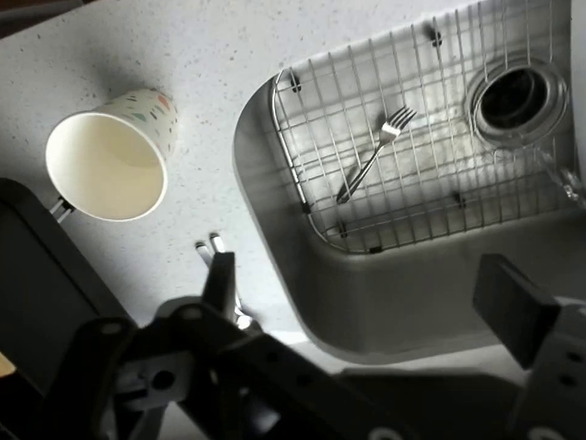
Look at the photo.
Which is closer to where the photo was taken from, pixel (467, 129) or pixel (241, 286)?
pixel (241, 286)
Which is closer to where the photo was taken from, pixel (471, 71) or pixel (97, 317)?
pixel (97, 317)
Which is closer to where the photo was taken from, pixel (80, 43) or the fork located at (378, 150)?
pixel (80, 43)
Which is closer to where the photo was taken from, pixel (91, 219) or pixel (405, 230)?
pixel (91, 219)
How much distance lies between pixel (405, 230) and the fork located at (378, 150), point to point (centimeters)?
15.4
